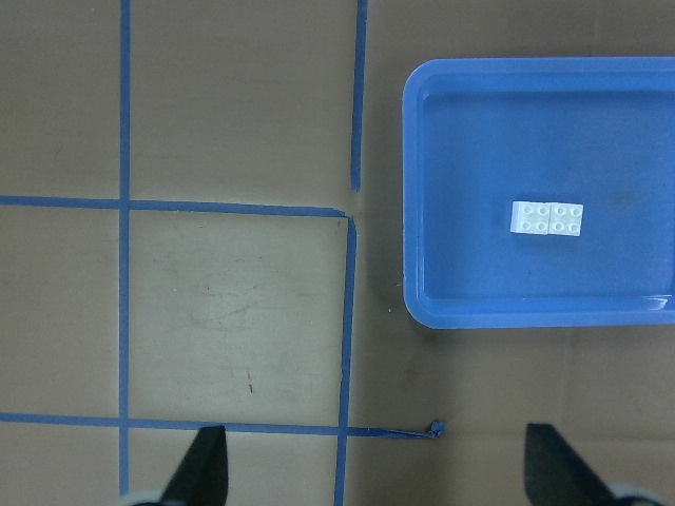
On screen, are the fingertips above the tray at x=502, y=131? no
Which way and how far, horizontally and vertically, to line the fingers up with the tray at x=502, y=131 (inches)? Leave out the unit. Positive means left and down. [-6.0, -5.7]
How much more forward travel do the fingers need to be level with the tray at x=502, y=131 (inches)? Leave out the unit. 14.5
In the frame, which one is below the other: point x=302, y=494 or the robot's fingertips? point x=302, y=494
